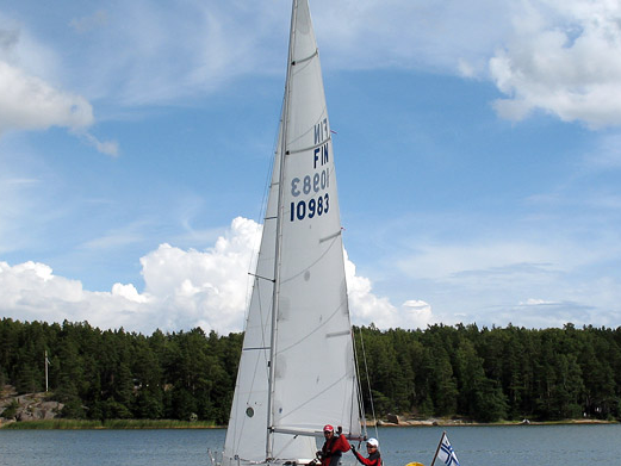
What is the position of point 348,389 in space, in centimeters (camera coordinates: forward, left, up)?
(2253, -105, -429)

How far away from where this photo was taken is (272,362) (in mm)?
23328

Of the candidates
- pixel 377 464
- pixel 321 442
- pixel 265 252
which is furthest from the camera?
pixel 321 442

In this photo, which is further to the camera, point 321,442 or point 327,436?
point 321,442

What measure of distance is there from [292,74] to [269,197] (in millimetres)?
3633

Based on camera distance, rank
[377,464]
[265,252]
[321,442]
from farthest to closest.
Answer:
[321,442] → [265,252] → [377,464]

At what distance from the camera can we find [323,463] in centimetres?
2098

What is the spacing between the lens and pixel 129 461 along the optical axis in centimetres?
5859

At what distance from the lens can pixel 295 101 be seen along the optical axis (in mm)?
23557

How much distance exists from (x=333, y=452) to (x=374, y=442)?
110cm

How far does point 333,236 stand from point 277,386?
14.9ft

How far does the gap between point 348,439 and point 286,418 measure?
1936 mm

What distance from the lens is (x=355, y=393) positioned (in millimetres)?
22654

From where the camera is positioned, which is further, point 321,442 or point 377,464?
point 321,442

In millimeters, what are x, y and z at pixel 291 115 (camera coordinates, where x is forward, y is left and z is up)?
(23649, 544, 3339)

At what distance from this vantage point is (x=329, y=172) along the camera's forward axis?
2305cm

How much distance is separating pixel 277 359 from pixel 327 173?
5.42m

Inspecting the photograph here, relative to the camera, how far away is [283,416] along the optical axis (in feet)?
75.6

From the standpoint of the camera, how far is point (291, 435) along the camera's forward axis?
23.7m

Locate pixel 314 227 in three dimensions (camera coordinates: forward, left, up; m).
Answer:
(23.11, -0.10, 0.16)

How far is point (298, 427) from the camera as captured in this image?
2278 cm

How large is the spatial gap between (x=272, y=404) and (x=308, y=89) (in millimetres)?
8920
